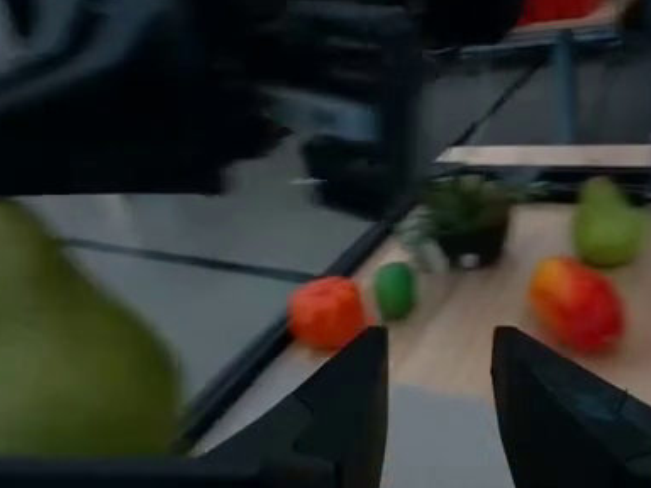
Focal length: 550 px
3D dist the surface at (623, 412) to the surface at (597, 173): 70 cm.
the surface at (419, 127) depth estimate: 14 cm.
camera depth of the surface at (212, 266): 286 cm.
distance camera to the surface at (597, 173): 68 cm.
